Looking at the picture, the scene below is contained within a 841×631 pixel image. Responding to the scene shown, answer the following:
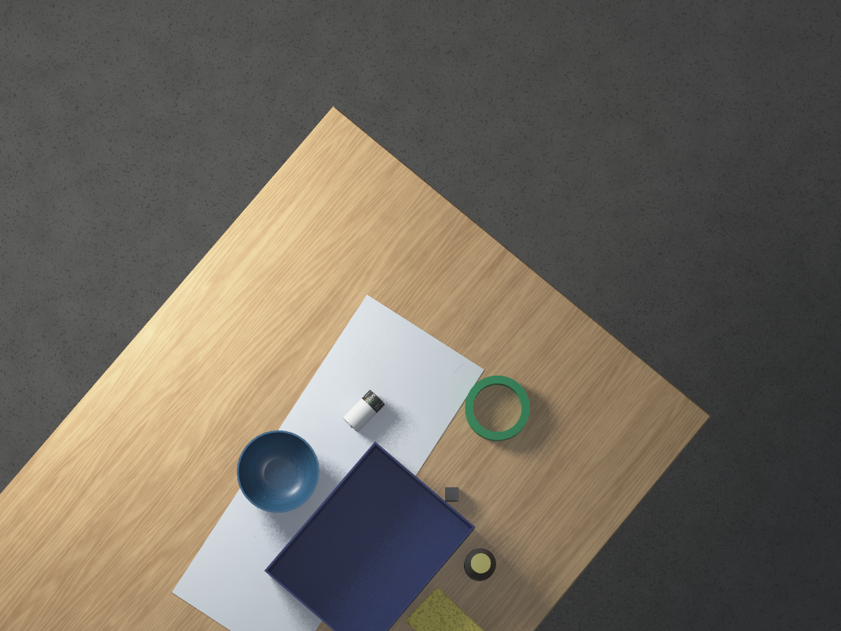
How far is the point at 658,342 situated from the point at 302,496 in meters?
1.223

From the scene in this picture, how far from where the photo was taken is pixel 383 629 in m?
3.794

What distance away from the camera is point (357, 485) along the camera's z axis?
12.550ft

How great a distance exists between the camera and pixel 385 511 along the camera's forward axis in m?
3.819

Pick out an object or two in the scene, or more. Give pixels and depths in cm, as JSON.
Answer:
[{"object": "battery", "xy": [364, 411], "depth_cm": 381.1}]

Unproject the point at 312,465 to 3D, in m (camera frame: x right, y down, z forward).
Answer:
(-0.167, 0.233, 3.806)

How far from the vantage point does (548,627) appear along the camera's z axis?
186.54 inches

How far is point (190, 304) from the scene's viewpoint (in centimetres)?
386.9

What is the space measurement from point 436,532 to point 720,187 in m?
1.325

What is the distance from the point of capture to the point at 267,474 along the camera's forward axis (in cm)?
382.7

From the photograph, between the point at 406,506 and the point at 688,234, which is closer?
the point at 406,506

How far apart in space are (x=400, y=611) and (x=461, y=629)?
0.335 feet

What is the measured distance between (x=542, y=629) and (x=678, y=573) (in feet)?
0.932

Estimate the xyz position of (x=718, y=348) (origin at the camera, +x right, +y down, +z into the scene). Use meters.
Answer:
(0.584, 0.064, 4.813)

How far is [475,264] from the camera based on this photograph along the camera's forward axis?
3.877 meters

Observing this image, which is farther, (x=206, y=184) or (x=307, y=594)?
(x=206, y=184)

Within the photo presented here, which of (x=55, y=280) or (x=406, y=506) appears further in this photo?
(x=55, y=280)

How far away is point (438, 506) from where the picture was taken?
382.0cm
